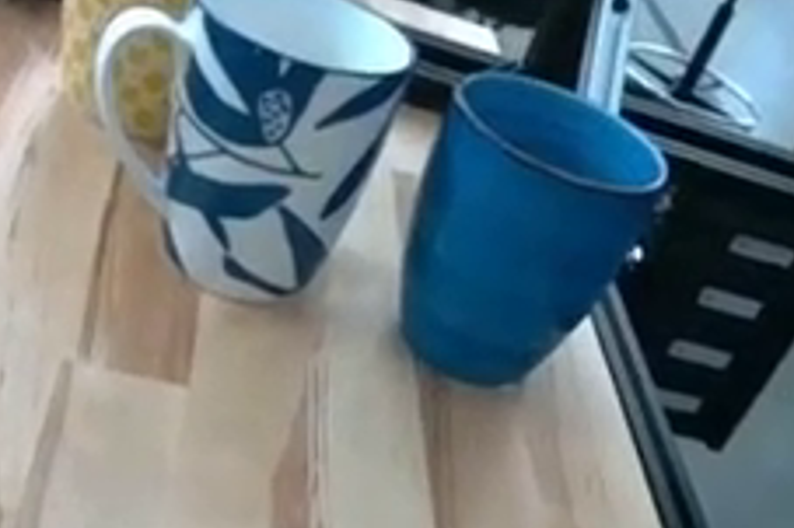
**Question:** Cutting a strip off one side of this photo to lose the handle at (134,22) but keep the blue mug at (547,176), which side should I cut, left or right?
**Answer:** Left.

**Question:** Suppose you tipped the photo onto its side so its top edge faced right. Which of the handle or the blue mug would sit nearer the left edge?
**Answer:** The blue mug.

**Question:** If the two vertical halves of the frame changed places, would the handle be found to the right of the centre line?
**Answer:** Yes.

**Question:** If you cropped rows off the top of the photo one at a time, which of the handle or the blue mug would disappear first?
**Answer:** The handle.

